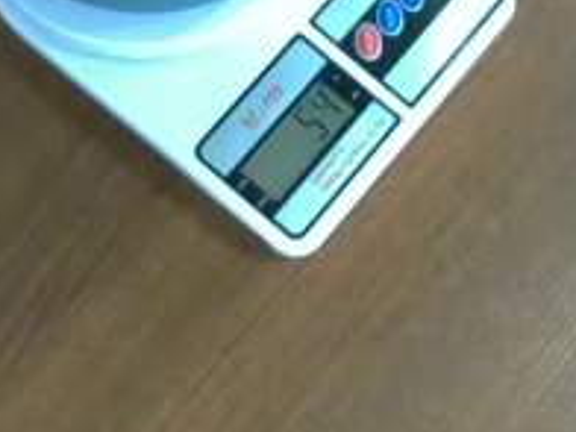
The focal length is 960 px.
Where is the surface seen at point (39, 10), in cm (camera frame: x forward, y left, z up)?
(37.6, 9.9, 8.2)

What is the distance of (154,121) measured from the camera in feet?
1.26

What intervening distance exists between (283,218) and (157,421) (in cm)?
9.4

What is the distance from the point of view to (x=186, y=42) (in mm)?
384

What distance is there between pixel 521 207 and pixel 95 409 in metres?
0.19

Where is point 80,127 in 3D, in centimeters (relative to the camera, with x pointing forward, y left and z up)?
(40.5, 8.9, 3.8)

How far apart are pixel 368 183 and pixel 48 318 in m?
0.14

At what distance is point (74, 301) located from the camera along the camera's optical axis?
0.39m

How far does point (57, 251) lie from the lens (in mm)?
392

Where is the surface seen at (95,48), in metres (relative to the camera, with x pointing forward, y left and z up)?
(0.383, 0.078, 0.068)

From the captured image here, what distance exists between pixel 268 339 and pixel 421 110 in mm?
113

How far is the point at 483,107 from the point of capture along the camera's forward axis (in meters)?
0.41

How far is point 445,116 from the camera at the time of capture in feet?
1.35

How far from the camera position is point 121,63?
0.39 m

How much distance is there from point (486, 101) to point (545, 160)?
3.5cm

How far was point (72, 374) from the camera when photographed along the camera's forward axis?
380 mm

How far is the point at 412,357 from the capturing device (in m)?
0.39

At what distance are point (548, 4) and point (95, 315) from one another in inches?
9.42
